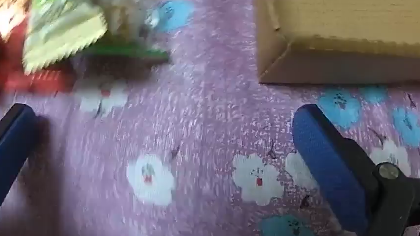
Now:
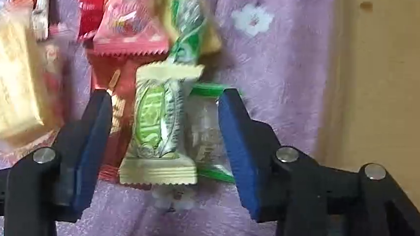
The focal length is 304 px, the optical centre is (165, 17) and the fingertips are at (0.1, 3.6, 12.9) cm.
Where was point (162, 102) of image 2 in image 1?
out of view
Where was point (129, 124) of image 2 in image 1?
[30, 4]
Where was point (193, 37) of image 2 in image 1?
out of view
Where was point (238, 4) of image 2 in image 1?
out of view
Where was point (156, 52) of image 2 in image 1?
out of view
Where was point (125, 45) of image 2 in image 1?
out of view
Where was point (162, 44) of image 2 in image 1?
out of view
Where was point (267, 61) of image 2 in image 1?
out of view
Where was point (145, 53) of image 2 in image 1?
out of view
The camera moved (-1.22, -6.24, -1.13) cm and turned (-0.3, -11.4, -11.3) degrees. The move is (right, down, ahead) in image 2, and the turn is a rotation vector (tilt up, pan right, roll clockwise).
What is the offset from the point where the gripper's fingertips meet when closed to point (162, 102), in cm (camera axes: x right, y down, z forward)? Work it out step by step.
Match in image 1: out of view, so can't triangulate
Depth by eye: about 12.6 cm
Right of the camera = (x - centre x) * depth / focal length = (162 - 165) * 12.6 / 304 = -0.1 cm
Down from the camera = (y - centre y) * depth / focal length = (102 - 17) * 12.6 / 304 = 3.5 cm
From the fingertips = (right, down, depth) - fingertips = (-0.1, 3.5, 12.6) - (0.1, 3.6, 12.9) = (-0.2, -0.1, -0.3) cm
Between the fingers? yes
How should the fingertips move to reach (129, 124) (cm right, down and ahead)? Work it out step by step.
Match in image 1: (30, 4)
Lens distortion: noticeable, but triangulation still works here
Corrected for the turn = (30, 4) rotated by (0.3, 11.4, 11.3) degrees = (102, -16)
Parallax in y = -16 - 124 = -140 px
Pixels from centre = -16 - 17 = -33 px
Depth = (focal length * move down - pixels from centre * move ahead) / parallax = (304 * (-6.24) - (-33) * (-1.13)) / (-140) = (-1896.96 - 37.29) / (-140) = -1934.25 / (-140) = 13.8 cm
Right of the camera: about -1.7 cm
Down from the camera: about 5.1 cm
From the fingertips = (right, down, depth) - fingertips = (-1.7, 5.1, 13.8) - (0.1, 3.6, 12.9) = (-1.8, 1.5, 0.9) cm
Between the fingers? maybe
